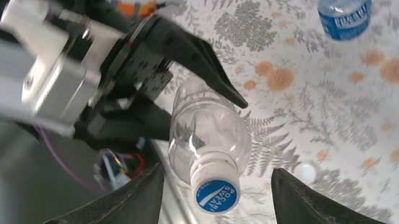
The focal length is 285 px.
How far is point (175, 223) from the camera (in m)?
0.482
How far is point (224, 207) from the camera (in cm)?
17.3
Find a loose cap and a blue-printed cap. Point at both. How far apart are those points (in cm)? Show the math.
Loose cap: pixel (304, 173), depth ≈ 41.0 cm
Blue-printed cap: pixel (216, 196), depth ≈ 16.8 cm
Gap in the image plane ≈ 12.4 cm
Depth gap = 41.0 - 16.8 = 24.2 cm
Distance = sqrt(gap in the image plane^2 + depth gap^2) = sqrt(12.4^2 + 24.2^2) = 27.2 cm
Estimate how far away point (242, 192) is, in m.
0.446
